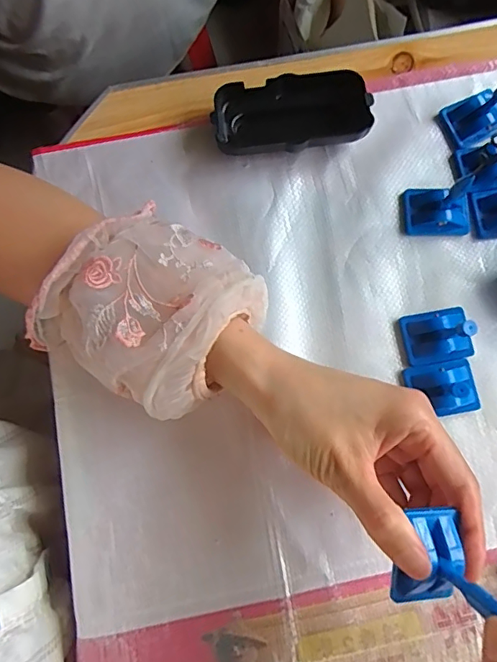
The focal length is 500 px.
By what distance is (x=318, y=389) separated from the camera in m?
0.27

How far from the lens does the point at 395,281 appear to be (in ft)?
1.16

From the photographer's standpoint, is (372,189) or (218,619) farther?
(372,189)

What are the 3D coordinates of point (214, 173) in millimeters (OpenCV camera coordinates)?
(-25, -118, 364)

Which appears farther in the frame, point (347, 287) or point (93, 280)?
point (347, 287)

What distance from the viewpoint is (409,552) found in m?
0.24

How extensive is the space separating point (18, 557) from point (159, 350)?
197mm

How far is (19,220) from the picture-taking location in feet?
0.99

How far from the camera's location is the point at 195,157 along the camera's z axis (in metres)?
0.37

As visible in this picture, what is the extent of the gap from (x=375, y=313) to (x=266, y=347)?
103 mm

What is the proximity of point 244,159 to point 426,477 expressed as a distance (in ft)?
0.79

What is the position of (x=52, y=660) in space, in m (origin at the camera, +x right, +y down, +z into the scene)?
(-0.121, 0.202, 0.331)

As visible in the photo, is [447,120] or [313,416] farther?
[447,120]

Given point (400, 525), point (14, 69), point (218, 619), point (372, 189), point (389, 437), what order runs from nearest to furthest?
point (400, 525) < point (389, 437) < point (218, 619) < point (372, 189) < point (14, 69)

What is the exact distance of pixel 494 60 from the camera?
0.37m

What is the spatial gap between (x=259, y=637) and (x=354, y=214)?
28.0cm

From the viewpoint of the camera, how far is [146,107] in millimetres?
372

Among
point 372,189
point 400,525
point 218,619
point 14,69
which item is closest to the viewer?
point 400,525

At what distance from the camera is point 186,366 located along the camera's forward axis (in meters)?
0.27

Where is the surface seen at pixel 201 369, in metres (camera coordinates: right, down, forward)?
(-0.026, 0.020, 0.279)

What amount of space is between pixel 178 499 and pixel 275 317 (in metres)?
0.13

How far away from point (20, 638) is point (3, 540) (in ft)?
0.19

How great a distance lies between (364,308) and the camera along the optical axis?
351 millimetres
